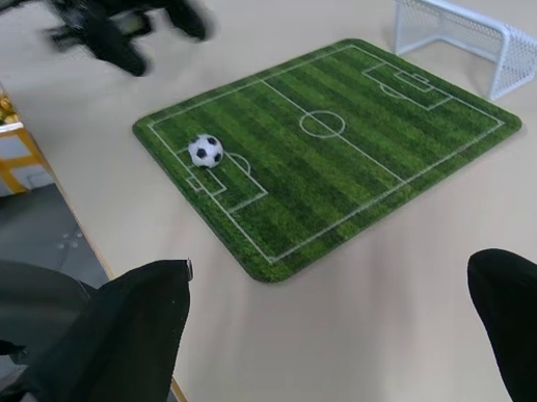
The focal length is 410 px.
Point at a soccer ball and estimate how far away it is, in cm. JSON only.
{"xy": [207, 152], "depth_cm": 27.6}
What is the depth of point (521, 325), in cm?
7.8
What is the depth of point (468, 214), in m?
0.244
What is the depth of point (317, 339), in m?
0.196
